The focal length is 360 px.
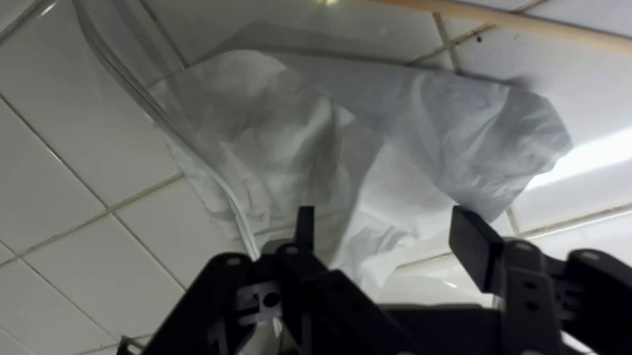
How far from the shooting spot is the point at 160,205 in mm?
234

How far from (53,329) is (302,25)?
373 millimetres

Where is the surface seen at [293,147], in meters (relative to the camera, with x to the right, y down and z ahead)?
(-0.013, -0.016, 0.181)

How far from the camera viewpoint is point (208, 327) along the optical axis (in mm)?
86

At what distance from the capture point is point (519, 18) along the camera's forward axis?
0.471ft

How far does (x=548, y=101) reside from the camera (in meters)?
0.156

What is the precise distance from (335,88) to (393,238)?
8.7cm

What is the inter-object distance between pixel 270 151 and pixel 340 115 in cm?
4.0

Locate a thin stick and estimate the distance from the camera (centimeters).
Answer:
(519, 22), 14.4 centimeters

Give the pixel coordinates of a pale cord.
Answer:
(197, 157)

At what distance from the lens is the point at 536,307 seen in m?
0.086

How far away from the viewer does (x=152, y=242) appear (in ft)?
0.836

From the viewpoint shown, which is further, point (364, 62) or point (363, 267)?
point (363, 267)

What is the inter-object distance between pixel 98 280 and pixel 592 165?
1.112 ft

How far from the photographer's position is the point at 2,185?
24.7 cm

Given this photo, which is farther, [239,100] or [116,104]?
[116,104]

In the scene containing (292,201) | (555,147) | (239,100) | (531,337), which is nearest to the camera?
(531,337)

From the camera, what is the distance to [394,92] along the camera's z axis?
158mm

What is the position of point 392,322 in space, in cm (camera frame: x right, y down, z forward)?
(1.6, 3.1, 7.8)
